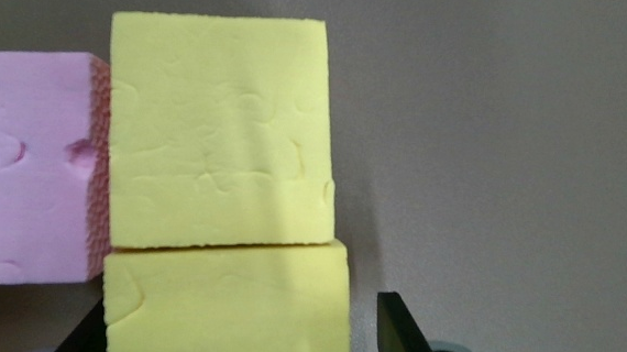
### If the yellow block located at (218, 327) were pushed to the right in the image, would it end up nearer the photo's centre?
Yes.

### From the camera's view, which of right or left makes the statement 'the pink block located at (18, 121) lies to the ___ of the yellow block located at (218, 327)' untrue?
Right.

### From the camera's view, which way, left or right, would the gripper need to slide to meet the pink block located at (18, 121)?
Left.

